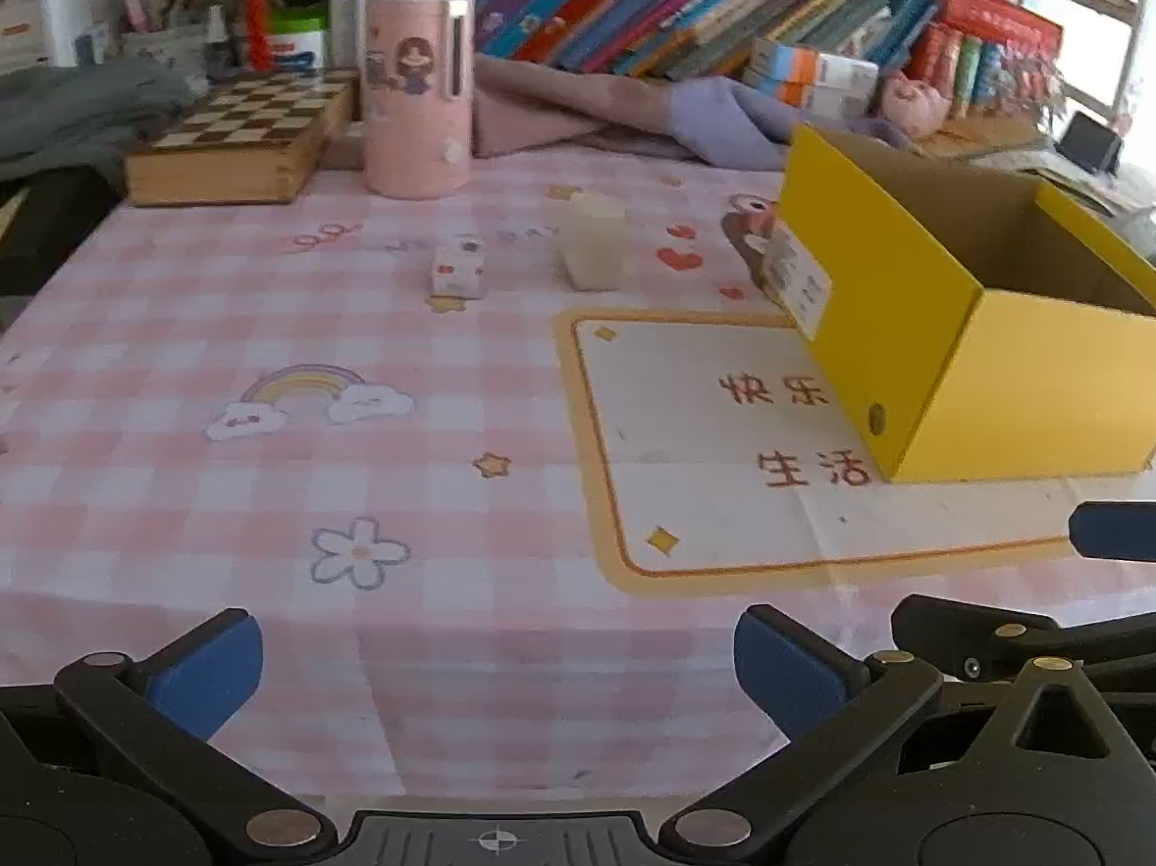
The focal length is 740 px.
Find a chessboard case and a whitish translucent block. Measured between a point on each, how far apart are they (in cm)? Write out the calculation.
Chessboard case: pixel (237, 143), depth ~ 53.1 cm
Whitish translucent block: pixel (594, 241), depth ~ 44.4 cm
Gap in the image plane ~ 29.4 cm
Depth gap = 53.1 - 44.4 = 8.7 cm
Distance = sqrt(gap in the image plane**2 + depth gap**2) = sqrt(29.4**2 + 8.7**2) = 30.7 cm
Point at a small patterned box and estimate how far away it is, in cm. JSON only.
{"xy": [458, 268], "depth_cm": 45.0}
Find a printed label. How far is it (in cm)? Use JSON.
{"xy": [798, 279], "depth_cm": 44.5}
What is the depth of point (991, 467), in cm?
34.5
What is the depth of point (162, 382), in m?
0.377
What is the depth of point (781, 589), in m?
0.295
